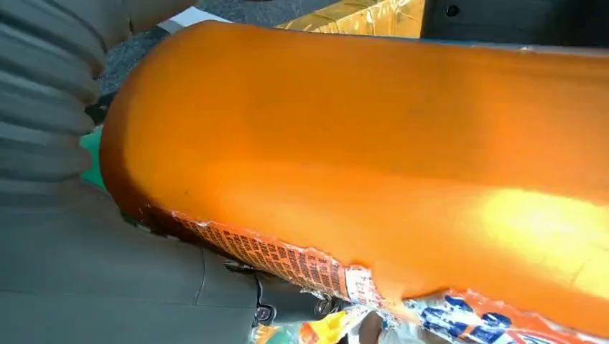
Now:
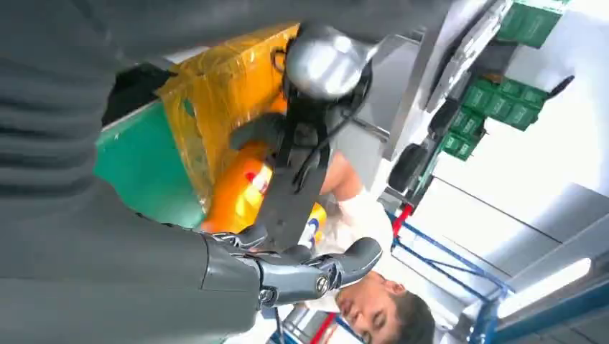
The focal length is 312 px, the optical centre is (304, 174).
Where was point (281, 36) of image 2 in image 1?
[387, 26]
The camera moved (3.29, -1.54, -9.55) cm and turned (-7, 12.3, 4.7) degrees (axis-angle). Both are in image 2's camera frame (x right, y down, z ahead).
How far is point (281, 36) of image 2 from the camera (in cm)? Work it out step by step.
In image 1: (387, 26)
Lens distortion: small
With the camera's turn undone = (387, 26) rotated by (7, -12.3, -4.7) degrees = (307, -22)
Disparity in y = -22 - 36 = -58 px
Pixels from centre = -22 - 174 = -196 px
Depth = (focal length * move down - pixels from centre * move ahead) / disparity = (312 * (-1.54) - (-196) * (-9.55)) / (-58) = (-480.48 - 1871.8) / (-58) = -2352.28 / (-58) = 40.6 cm
